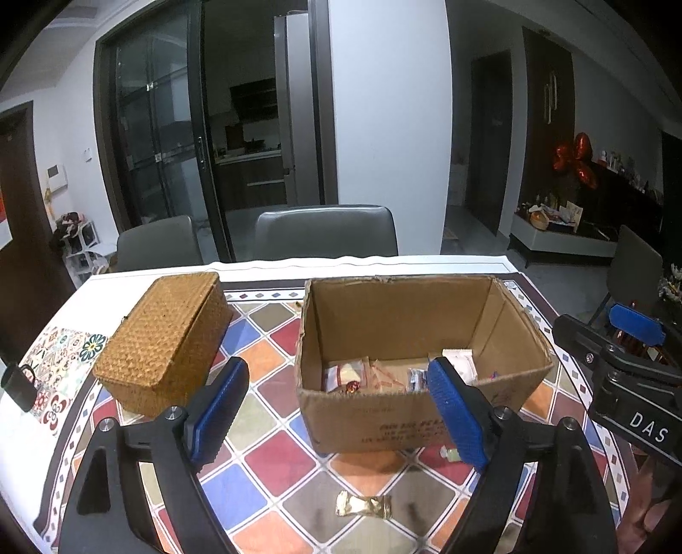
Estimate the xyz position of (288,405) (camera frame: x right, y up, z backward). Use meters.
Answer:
(-0.065, -0.154, -0.322)

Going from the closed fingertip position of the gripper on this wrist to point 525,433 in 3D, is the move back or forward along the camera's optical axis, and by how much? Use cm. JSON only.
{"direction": "back", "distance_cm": 7.2}

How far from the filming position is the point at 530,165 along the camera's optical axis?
1696 mm

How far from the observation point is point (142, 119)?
1021mm

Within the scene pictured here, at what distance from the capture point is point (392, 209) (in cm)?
132.0

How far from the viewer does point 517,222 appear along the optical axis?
6.364ft

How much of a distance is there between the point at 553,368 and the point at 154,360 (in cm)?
60.3

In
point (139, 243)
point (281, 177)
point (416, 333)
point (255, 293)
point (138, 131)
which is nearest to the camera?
point (416, 333)

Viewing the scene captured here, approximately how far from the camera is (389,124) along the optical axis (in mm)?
1055

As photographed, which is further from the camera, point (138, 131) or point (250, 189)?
point (250, 189)

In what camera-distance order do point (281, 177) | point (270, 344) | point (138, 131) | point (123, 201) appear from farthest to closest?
1. point (281, 177)
2. point (123, 201)
3. point (138, 131)
4. point (270, 344)

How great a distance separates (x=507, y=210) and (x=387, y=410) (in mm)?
2727

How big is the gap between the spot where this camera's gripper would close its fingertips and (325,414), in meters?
0.086

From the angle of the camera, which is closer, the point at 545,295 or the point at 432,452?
the point at 432,452

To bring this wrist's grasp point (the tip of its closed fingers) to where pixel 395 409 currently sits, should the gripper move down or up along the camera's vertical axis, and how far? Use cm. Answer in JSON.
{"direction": "down", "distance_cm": 5.7}

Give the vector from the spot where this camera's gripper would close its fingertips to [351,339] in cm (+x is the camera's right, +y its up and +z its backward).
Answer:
(1.8, -3.0, -21.0)

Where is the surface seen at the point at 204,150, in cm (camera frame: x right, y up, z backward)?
(-74.5, 77.9, -118.1)

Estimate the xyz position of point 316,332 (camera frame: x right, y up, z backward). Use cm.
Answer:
(-2.5, -5.2, -31.4)

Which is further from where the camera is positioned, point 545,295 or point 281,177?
point 281,177

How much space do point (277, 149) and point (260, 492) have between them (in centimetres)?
331.8

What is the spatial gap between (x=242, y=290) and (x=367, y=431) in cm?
42.6

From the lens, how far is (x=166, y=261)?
723 mm

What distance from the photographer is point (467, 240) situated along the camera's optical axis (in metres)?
2.348

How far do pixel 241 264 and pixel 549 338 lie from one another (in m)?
0.719

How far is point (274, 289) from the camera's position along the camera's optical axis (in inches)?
21.50

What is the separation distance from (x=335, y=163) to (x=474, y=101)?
2.652 metres

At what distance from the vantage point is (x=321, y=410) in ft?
0.605
